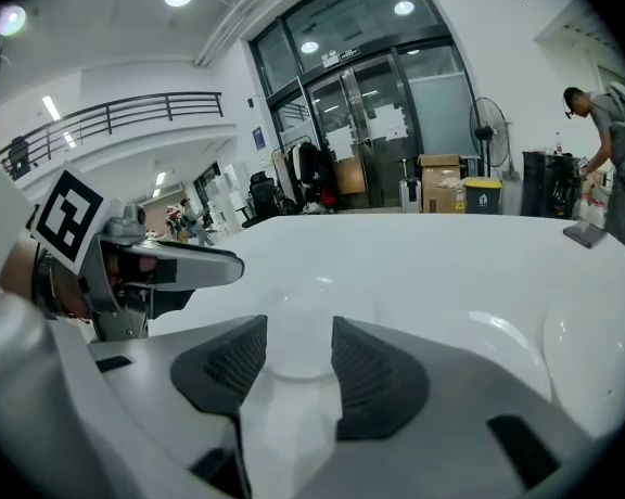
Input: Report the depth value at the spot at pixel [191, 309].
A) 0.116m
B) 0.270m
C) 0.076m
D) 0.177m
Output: B
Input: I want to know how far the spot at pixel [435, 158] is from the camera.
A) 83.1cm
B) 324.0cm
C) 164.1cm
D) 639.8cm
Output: C
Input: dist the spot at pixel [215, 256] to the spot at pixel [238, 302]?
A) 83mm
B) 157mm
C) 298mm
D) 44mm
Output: B
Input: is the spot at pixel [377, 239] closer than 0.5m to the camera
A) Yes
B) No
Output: A
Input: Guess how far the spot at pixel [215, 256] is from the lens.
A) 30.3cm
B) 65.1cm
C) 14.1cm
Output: C
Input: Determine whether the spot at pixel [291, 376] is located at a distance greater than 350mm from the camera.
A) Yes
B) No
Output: B
